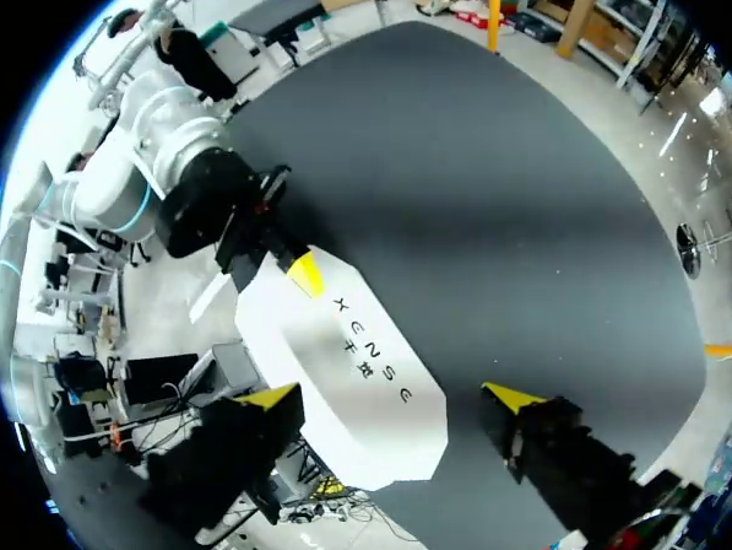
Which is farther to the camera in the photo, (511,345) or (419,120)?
(419,120)

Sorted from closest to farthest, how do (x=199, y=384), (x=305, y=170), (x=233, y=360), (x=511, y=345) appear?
(x=511, y=345)
(x=305, y=170)
(x=199, y=384)
(x=233, y=360)

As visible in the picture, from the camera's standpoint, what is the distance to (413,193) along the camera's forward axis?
0.353 m

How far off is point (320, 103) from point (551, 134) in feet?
1.442

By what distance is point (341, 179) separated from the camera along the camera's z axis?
38.8 centimetres

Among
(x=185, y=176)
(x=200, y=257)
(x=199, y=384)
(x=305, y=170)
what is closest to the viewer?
(x=185, y=176)

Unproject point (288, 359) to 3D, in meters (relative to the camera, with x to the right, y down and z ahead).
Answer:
(-0.061, 0.064, 0.186)

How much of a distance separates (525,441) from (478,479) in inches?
13.27

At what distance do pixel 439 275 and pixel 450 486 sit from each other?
0.318 m

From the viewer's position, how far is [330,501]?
988 mm

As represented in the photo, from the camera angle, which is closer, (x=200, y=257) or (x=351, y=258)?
(x=351, y=258)

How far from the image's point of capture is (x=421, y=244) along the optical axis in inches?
13.31

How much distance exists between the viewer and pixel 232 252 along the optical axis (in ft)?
0.764

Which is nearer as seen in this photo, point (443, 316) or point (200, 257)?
point (443, 316)

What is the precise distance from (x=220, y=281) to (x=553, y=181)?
1.657 m

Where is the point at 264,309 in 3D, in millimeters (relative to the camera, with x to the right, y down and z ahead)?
(-83, 27, 195)

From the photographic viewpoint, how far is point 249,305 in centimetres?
20.2

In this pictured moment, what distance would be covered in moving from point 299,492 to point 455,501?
876 millimetres

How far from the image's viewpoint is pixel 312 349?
19.9 cm

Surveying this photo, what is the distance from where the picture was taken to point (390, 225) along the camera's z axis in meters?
0.354

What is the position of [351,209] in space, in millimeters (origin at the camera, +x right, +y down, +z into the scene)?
(-23, -97, 374)

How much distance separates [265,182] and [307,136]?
26.2cm

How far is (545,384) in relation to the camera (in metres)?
0.261
